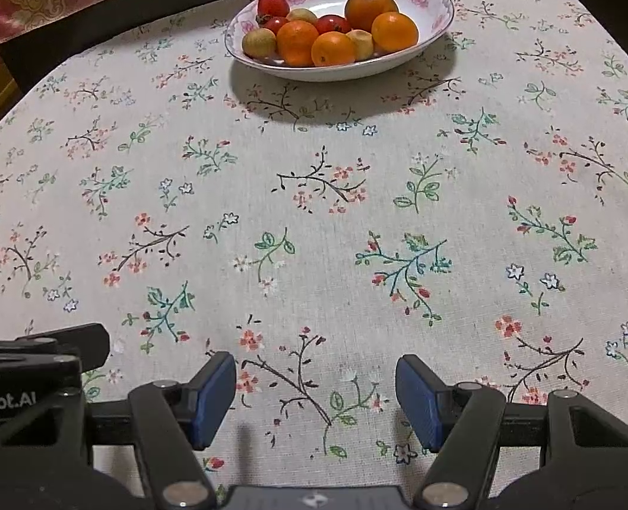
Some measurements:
Report the point-to-point distance between the white floral bowl at (435, 6) and the point at (73, 312). Answer: about 0.345 m
The point at (203, 329): more than 0.1 m from the lens or not? Return a boolean. Answer: true
Pick the nearer of the white floral bowl at (435, 6) and the point at (136, 70). Answer: the white floral bowl at (435, 6)
Figure out the depth difference between the point at (227, 67) and the closer point at (73, 312) Answer: about 0.116 m
Who is nearer to the camera, the point at (522, 5) or the point at (119, 16)? Answer: the point at (522, 5)
Estimate how far the point at (119, 16) lies from the point at (25, 134) in the physical scene. Answer: about 0.183 m
